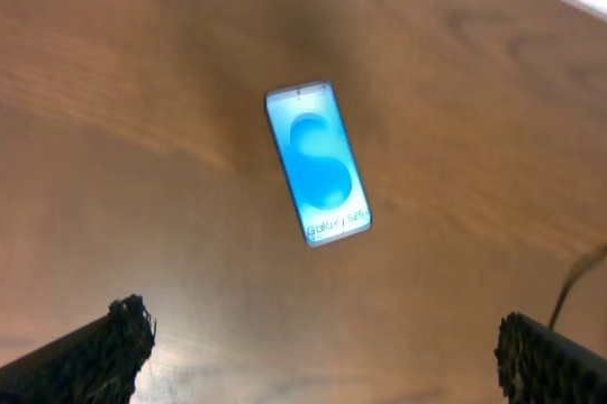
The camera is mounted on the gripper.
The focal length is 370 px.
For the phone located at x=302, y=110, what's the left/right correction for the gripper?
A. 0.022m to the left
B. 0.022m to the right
A. 0.022m to the left
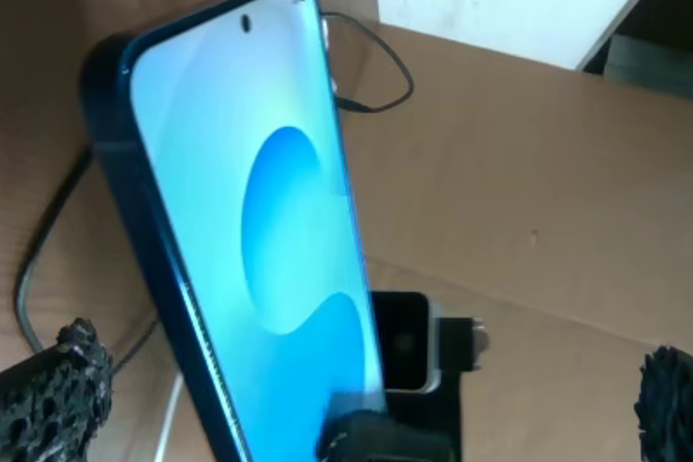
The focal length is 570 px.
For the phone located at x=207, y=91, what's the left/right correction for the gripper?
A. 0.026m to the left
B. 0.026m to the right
A. 0.026m to the left
